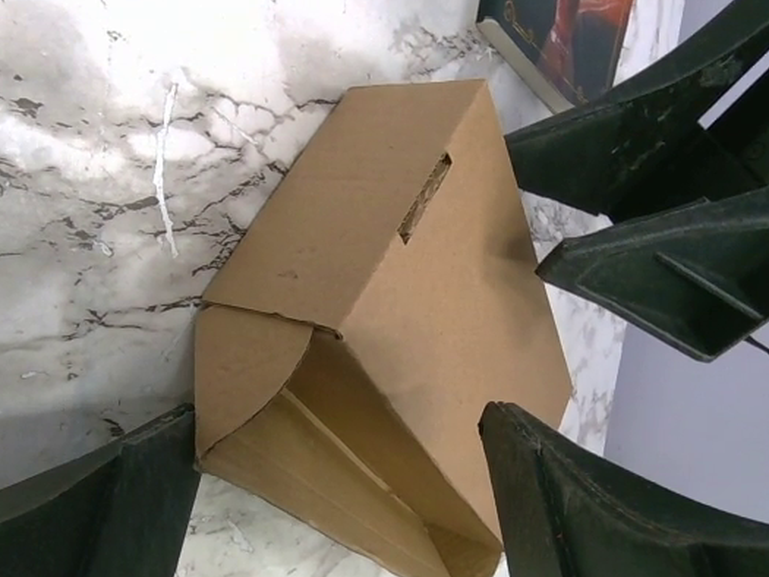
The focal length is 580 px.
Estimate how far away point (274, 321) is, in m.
0.141
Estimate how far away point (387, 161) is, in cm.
15.8
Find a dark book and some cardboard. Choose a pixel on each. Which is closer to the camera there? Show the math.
Dark book: pixel (557, 34), depth ~ 30.0 cm
Cardboard: pixel (377, 306), depth ~ 14.0 cm
Depths: 14.0 < 30.0
Closer to the camera: cardboard
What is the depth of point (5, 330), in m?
0.121
